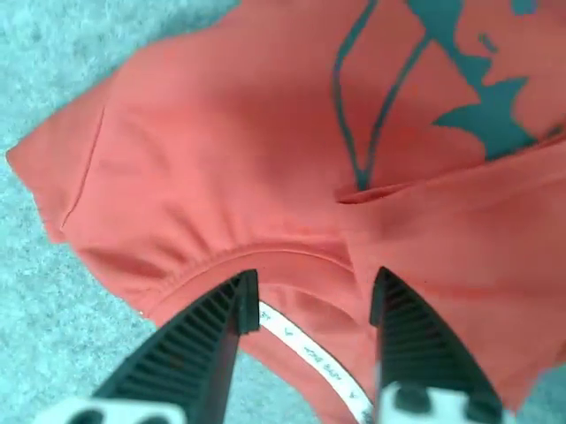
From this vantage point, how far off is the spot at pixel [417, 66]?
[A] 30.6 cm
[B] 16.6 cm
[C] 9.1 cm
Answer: B
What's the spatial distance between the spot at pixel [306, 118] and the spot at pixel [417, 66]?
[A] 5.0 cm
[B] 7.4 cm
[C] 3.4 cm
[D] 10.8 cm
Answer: A
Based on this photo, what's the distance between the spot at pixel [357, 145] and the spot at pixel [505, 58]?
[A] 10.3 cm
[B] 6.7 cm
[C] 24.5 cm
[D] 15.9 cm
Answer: B
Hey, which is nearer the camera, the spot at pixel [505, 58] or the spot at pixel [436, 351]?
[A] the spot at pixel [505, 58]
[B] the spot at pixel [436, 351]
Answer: B
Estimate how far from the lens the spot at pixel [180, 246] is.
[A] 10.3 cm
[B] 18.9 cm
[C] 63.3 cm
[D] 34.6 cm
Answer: B
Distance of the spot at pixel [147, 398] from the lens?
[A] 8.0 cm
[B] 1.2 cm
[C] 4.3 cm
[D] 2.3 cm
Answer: A
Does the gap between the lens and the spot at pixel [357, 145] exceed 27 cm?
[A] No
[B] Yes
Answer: A
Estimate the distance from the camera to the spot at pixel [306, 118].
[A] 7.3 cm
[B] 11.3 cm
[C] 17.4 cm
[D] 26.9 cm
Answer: C
